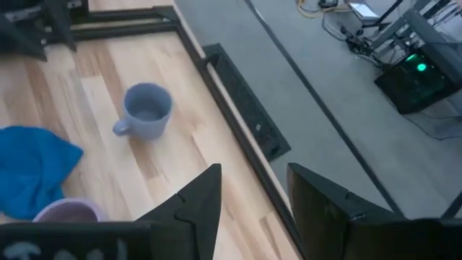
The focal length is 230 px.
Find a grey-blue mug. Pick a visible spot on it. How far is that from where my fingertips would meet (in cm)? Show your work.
Where the fingertips would meet: pixel (254, 171), depth ≈ 10.9 cm
Grey-blue mug: pixel (148, 105), depth ≈ 48.9 cm
Forward = object depth - fingertip depth = 48.9 - 10.9 = 38.0 cm
Right of the fingertips ≈ -18.5 cm
Down from the fingertips ≈ -7.3 cm
Total distance = sqrt(forward^2 + right^2 + down^2) = sqrt(38.0^2 + (-18.5)^2 + (-7.3)^2) = 42.9 cm
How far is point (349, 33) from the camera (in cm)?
280.6
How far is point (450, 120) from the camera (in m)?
2.606
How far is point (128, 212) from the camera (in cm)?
42.6
